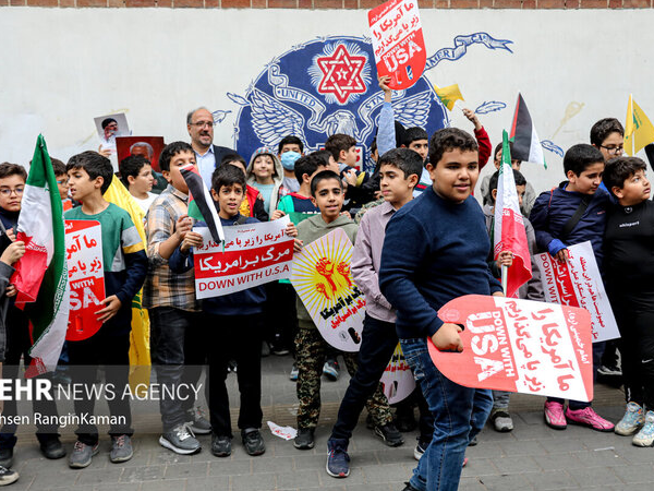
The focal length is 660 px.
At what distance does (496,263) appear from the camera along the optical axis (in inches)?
171

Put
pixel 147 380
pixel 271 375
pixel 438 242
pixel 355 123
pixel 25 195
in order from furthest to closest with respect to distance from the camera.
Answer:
pixel 355 123 > pixel 271 375 > pixel 147 380 > pixel 25 195 > pixel 438 242

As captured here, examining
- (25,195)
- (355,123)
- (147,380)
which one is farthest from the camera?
(355,123)

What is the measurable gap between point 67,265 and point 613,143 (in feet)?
15.2

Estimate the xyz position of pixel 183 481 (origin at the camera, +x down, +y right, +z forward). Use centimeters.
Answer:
(140, -85, 394)

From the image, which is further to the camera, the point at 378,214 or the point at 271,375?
the point at 271,375

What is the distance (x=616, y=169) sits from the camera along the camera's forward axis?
4.55m

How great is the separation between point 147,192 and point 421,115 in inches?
135

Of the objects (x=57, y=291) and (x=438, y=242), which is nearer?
(x=438, y=242)

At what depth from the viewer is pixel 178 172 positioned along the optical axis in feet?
15.1

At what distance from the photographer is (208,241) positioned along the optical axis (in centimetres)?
420

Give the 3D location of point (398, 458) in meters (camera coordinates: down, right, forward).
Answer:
(1.35, 0.45, 4.21)

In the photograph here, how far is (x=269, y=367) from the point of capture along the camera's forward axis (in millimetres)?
6209

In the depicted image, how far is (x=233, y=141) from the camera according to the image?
7.53m

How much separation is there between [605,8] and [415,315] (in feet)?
21.2

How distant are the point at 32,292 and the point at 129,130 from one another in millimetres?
3675

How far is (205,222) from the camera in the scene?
4.18 metres

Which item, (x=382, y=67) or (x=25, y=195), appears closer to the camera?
(x=25, y=195)

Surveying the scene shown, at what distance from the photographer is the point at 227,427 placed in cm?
435

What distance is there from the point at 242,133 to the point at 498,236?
405 centimetres

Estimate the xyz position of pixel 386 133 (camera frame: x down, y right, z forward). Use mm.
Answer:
(-973, 518, 5798)

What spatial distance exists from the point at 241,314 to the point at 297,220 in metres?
1.13

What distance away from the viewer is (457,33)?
7700 mm
